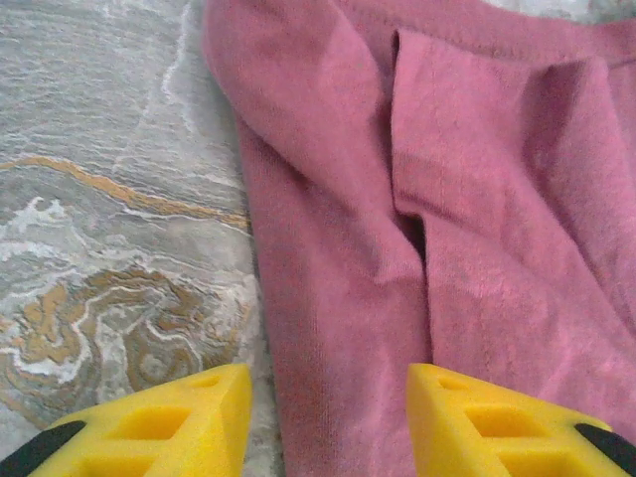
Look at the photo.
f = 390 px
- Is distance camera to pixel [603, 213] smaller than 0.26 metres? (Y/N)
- Y
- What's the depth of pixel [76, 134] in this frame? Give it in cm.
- approximately 9.2 centimetres
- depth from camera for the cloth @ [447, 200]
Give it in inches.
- approximately 4.9 inches
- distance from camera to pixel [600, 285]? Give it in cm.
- approximately 14.6 centimetres
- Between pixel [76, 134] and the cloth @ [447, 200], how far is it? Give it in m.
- approximately 0.104 metres
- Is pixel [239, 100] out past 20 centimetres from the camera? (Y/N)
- N
